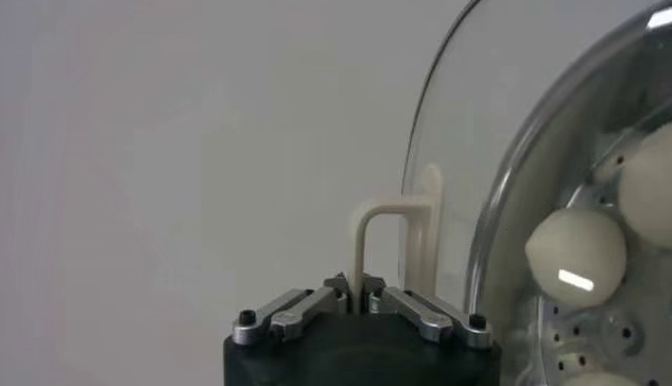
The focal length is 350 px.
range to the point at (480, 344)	5.6 inches
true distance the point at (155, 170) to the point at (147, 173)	0.5 inches
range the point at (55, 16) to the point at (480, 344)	24.1 inches
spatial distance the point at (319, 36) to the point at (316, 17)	0.9 inches
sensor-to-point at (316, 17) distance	17.5 inches
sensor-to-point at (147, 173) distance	18.9 inches
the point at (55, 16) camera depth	18.2 inches
